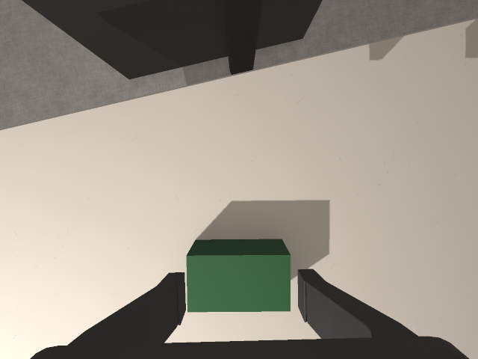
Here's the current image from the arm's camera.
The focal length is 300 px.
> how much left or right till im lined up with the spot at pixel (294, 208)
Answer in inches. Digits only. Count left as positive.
-2.4
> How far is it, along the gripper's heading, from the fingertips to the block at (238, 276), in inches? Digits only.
4.8
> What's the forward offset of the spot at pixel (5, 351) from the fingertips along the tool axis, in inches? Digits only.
7.1
